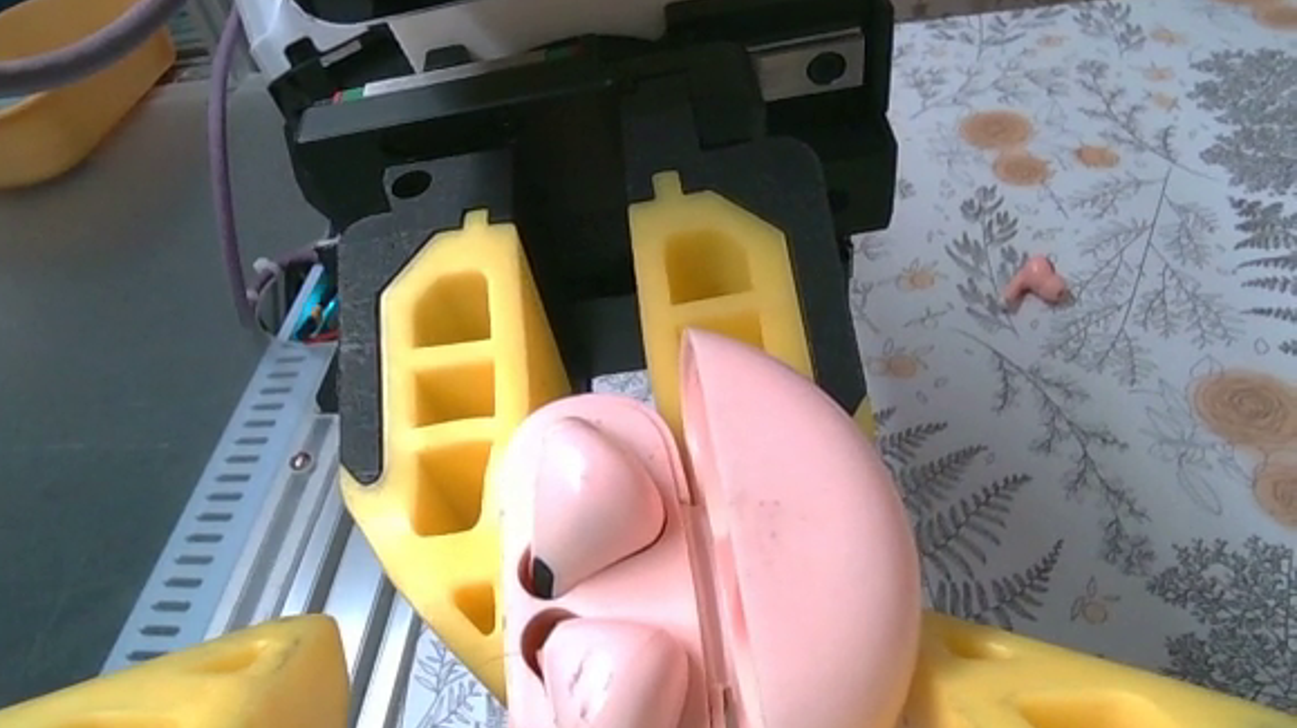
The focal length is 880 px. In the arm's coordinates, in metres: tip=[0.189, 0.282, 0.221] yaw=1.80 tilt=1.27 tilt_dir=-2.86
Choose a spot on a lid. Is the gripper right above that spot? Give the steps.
Lid: pixel (814, 588)
Going straight down, the gripper lands at: (597, 653)
Offset right in the image ≈ 0.021 m
Offset up in the image ≈ -0.008 m (measured parallel to the ground, though from here the point appears above the landing spot)
Image right, in the arm's axes = (cos(yaw), sin(yaw)) = (cos(1.80), sin(1.80)) = (-0.227, 0.974)
Image up, in the arm's axes = (-sin(yaw), cos(yaw)) = (-0.974, -0.227)
Move = offset right × image right + offset up × image up = 0.021 × (-0.227, 0.974) + (-0.008) × (-0.974, -0.227) = (0.003, 0.022) m
New position = tip + move = (0.189, 0.282) + (0.003, 0.022) = (0.192, 0.304) m
Distance to move = √(0.003² + 0.022²) = 0.022 m
Lined up (within 0.02 m)? 0.022 ≥ 0.02, so no
